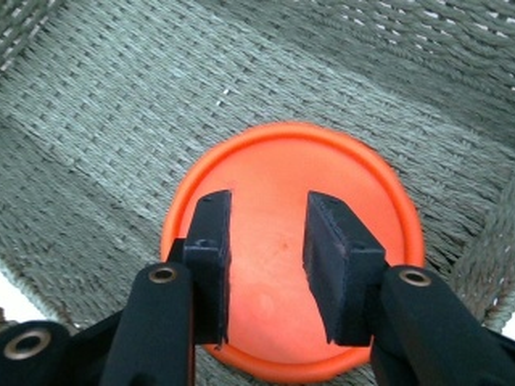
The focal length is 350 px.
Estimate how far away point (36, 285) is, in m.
0.183
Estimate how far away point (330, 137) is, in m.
0.218
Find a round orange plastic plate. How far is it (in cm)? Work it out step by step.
Pixel: (362, 193)
Edge pixels: (222, 361), (350, 138)
Apparent size = √((350 - 222)² + (361 - 138)²) = 257 px
Physical size ≈ 15.6 cm
Distance from the camera = focal length × physical size / apparent size = 350 × 15.6 / 257 = 21.2 cm
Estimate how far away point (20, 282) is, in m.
0.178
